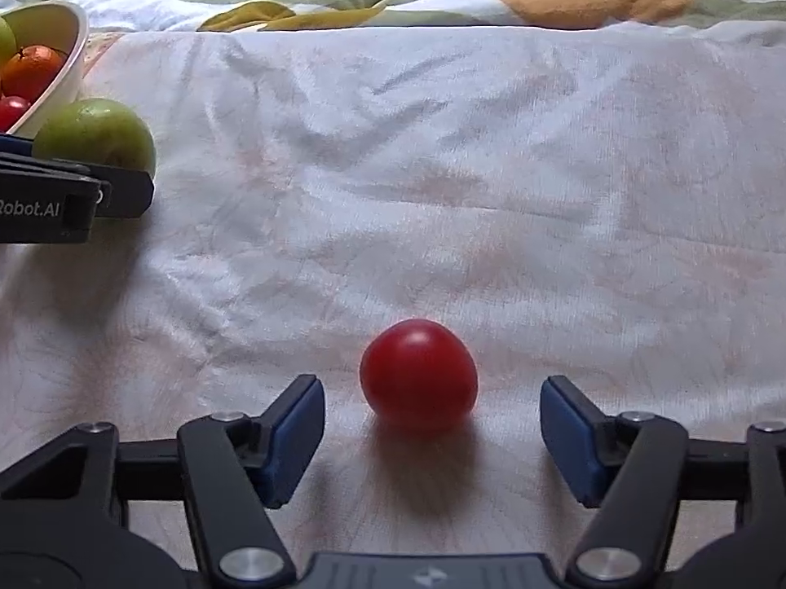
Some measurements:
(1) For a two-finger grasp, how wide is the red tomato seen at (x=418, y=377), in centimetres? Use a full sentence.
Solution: The red tomato seen at (x=418, y=377) measures 3.1 cm across.
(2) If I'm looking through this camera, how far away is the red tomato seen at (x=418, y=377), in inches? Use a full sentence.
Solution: The red tomato seen at (x=418, y=377) lies at roughly 6.1 in from the camera.
